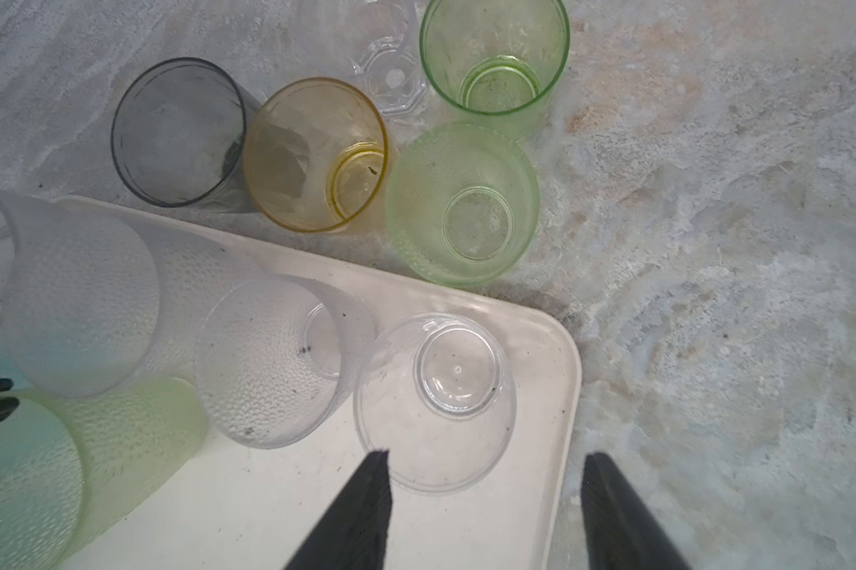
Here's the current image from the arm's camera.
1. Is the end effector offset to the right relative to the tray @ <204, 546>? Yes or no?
yes
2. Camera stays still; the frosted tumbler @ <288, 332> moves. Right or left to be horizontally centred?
right
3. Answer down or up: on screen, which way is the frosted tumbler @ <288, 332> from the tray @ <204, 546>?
up
